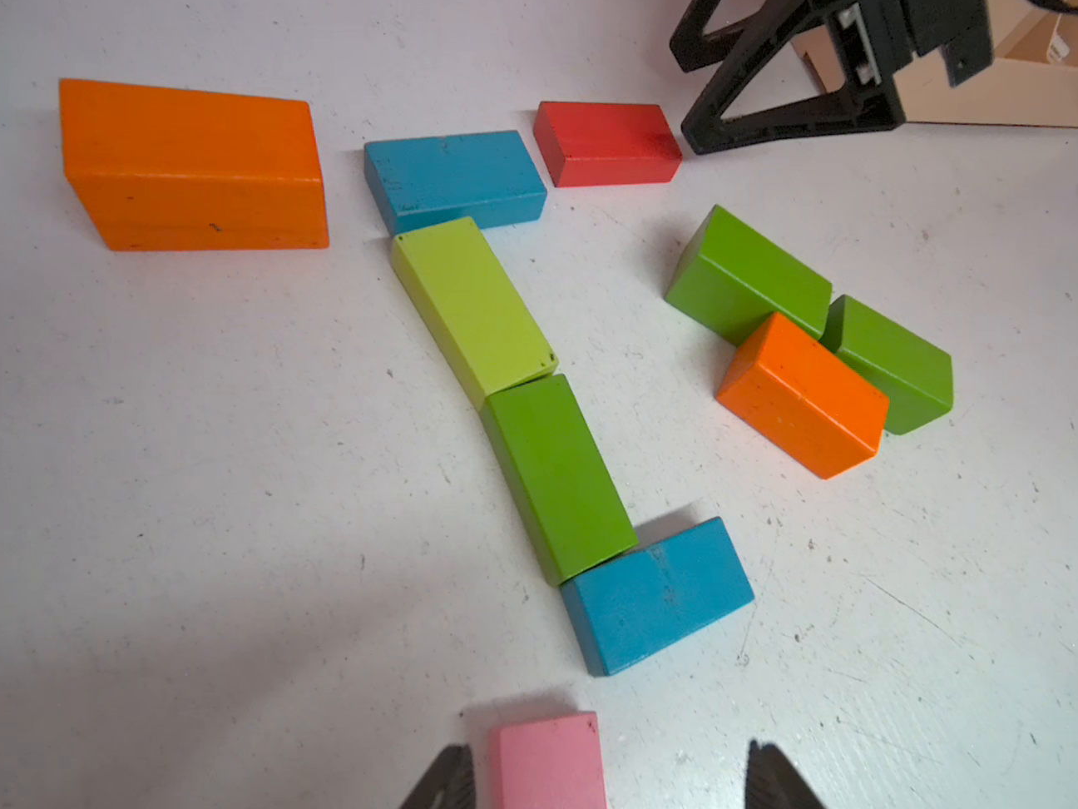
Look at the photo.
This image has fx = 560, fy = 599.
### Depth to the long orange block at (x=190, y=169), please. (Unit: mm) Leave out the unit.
151

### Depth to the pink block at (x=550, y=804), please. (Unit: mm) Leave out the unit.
146

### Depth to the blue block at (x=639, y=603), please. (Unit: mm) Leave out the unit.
173

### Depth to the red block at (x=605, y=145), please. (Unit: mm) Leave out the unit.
234

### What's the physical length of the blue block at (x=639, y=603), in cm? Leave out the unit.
6.0

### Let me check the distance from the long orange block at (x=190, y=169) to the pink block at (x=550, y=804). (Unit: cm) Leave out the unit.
18.6

